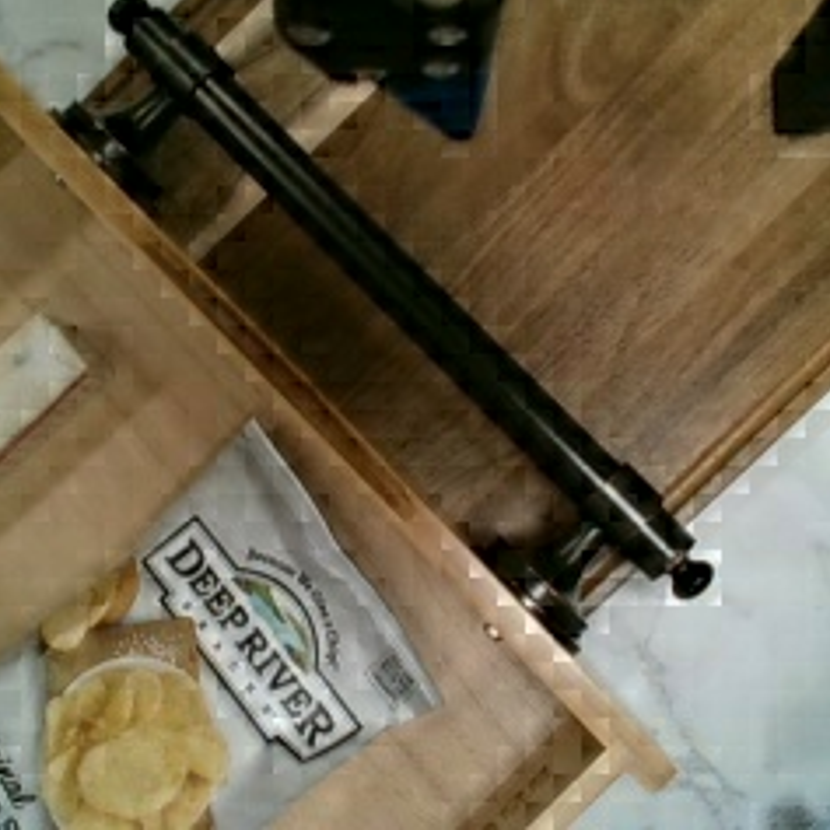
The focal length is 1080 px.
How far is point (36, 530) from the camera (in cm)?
44.5
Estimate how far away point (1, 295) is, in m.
0.46
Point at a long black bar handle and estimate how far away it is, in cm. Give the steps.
Pixel: (607, 488)
Edge pixels: (391, 314), (430, 274)
Apparent span = sqrt((430 - 391)^2 + (314 - 274)^2) = 56 px
True span ≈ 2.0 cm
Distance = focal length * true span / apparent span = 1080 * 2.0 / 56 = 38.6 cm
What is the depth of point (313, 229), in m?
0.39
